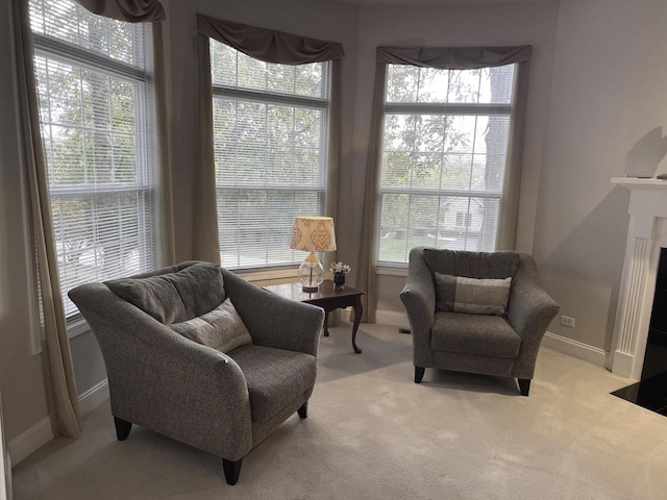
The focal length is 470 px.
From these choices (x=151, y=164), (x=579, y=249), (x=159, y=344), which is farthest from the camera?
(x=579, y=249)

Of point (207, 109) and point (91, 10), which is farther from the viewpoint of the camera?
point (207, 109)

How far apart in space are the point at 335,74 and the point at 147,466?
3.33 meters

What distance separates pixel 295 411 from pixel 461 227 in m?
2.53

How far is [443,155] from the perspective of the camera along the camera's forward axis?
4.30 metres

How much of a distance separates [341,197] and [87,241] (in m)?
2.27

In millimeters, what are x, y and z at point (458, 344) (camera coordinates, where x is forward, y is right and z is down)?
(3180, 842, 638)

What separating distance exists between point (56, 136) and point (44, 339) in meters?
1.08

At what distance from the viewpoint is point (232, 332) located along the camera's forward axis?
103 inches

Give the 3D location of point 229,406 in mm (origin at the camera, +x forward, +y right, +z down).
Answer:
(2092, -461, 698)

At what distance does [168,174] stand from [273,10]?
5.36ft

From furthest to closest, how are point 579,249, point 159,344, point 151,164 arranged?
point 579,249
point 151,164
point 159,344

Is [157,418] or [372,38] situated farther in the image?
[372,38]

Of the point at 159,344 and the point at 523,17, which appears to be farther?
the point at 523,17

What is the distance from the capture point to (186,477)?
7.29 ft

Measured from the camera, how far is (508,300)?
3.54 metres

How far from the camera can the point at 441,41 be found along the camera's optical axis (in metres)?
4.14

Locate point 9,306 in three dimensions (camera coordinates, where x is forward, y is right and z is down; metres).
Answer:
(2.24, -1.54, 0.27)

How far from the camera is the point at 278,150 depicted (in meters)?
4.07

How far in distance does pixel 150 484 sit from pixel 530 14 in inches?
172

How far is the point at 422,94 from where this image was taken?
425 centimetres

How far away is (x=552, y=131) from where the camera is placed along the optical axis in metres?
4.05

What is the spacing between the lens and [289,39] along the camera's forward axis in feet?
12.6
